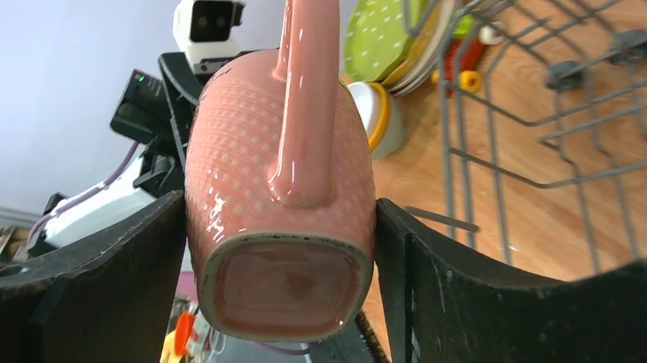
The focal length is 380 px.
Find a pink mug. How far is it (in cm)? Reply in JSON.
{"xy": [278, 190], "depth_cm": 10.6}
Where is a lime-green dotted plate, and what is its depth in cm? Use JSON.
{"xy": [378, 40], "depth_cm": 59.4}
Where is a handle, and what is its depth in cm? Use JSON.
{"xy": [307, 68], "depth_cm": 11.2}
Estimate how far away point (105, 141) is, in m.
0.803
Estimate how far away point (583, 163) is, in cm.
34.8
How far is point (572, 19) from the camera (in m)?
0.394
